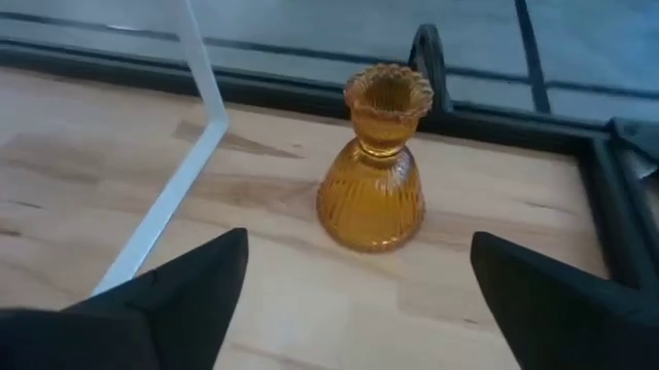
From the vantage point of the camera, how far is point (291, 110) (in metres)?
0.268

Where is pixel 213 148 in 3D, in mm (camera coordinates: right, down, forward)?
(-85, -29, 243)

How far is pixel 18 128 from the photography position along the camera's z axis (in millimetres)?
255

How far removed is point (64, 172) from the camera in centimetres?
23.1

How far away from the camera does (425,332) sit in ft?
0.556

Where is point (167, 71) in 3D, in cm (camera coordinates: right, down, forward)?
(-13.5, -9.6, 27.4)

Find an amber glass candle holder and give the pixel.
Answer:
(375, 159)

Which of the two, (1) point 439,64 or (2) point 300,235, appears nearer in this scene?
(2) point 300,235

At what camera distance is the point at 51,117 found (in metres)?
0.264

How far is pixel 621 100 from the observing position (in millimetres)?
1415

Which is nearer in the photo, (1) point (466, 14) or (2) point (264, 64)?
(2) point (264, 64)

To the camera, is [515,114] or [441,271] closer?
[441,271]

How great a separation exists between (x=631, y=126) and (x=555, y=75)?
1.602 meters

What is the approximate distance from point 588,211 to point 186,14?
278mm

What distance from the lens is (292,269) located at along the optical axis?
0.620 feet

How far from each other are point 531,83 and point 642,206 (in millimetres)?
1546

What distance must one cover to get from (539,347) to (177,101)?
288 mm

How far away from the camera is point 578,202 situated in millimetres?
217
